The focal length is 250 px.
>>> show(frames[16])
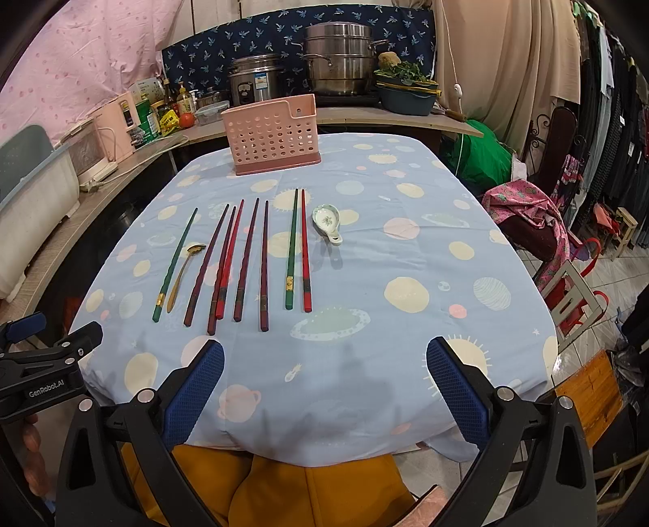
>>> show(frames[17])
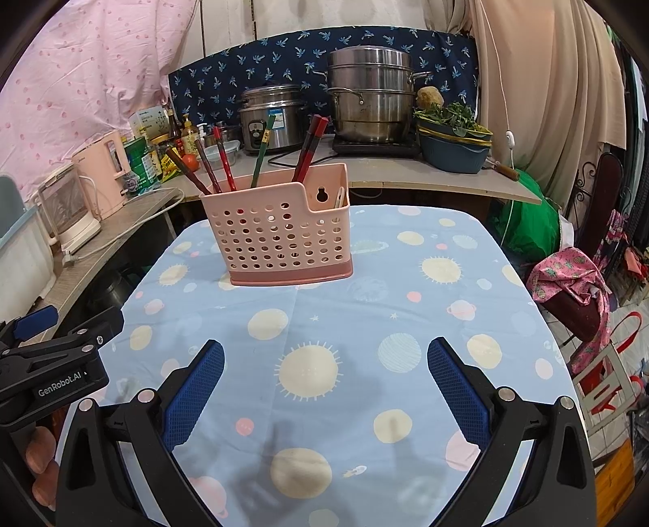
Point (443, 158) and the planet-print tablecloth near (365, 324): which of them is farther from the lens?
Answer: point (443, 158)
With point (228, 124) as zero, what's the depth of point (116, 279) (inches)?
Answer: -20.6 inches
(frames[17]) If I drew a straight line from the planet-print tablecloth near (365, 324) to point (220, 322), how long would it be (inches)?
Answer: 7.4 inches
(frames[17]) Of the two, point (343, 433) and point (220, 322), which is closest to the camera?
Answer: point (343, 433)
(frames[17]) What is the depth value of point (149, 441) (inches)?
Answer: 1.7 inches
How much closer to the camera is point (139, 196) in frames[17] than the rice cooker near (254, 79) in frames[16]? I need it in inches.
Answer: 7.4 inches
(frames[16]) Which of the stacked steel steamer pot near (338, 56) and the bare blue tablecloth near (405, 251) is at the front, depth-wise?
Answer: the bare blue tablecloth
